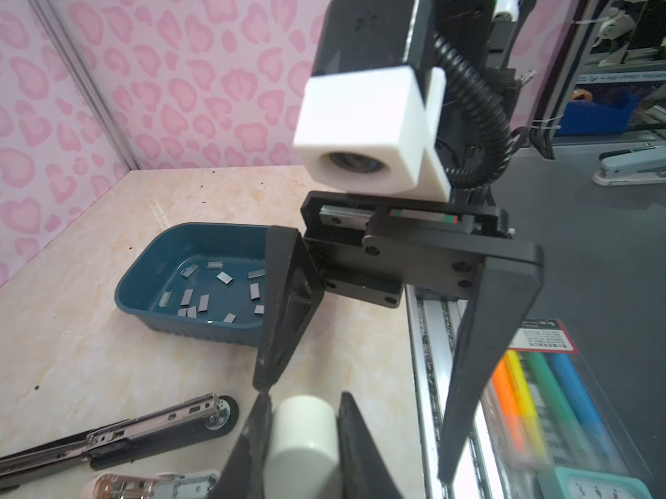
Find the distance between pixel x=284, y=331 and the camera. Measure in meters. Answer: 0.152
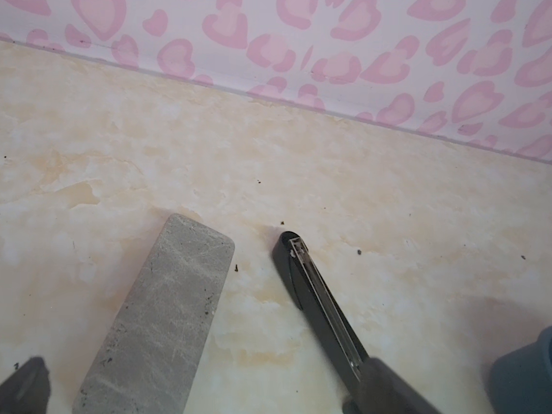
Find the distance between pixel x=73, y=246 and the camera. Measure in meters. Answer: 0.258
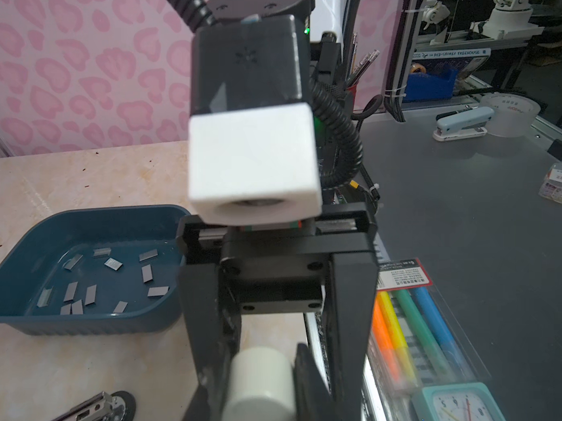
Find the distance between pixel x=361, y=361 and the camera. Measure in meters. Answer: 0.110
